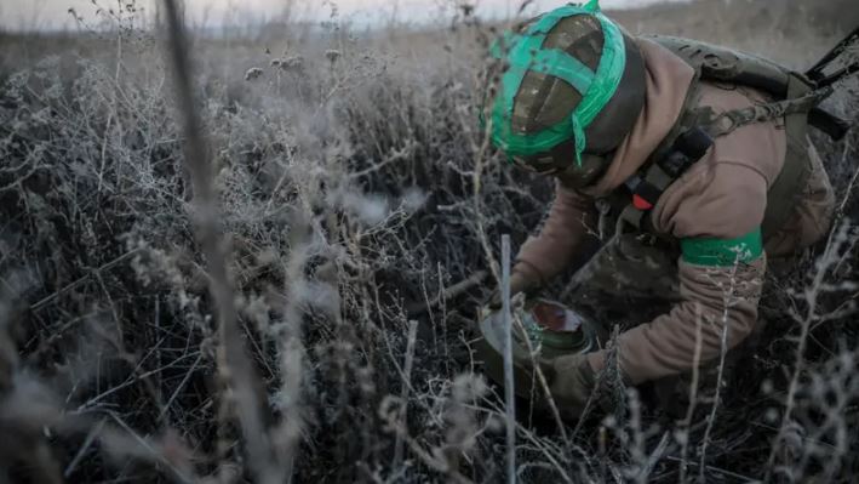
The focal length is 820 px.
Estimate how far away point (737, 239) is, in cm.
142.6
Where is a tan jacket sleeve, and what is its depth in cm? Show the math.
Position in the image: (700, 284)
Edges: (662, 376), (739, 165)
Apparent span = sqrt((739 - 662)^2 + (376 - 165)^2) = 225 px
Actual span: about 40.2 cm
Distance from the camera = focal length * actual span / apparent span = 820 * 40.2 / 225 = 146.5 cm
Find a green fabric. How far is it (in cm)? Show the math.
Position in the image: (722, 250)
Edges: (683, 254), (762, 246)
Apparent span = sqrt((762 - 683)^2 + (254 - 246)^2) = 79 px
Actual span: about 13.9 cm
Distance from the camera = focal length * actual span / apparent span = 820 * 13.9 / 79 = 144.3 cm
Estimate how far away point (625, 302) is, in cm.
191.8
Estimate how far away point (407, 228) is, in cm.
214.1
